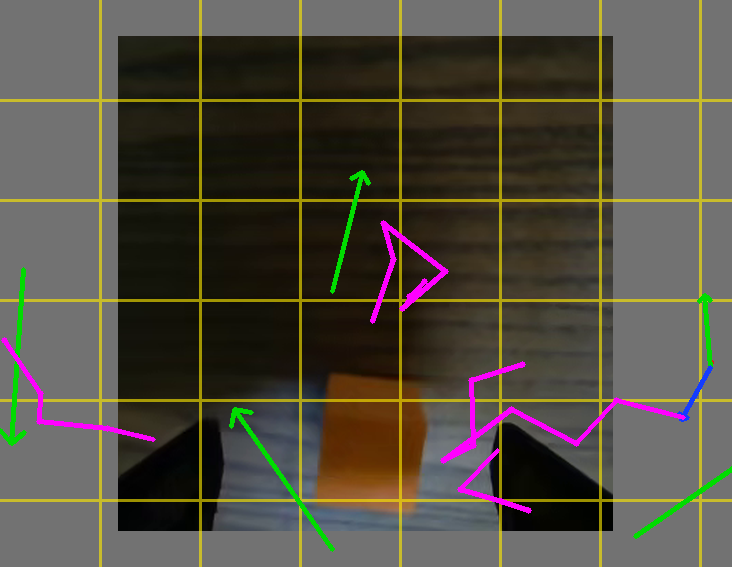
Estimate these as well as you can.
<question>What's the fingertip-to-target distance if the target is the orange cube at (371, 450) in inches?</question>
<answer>0.5 in from the fingertips.</answer>
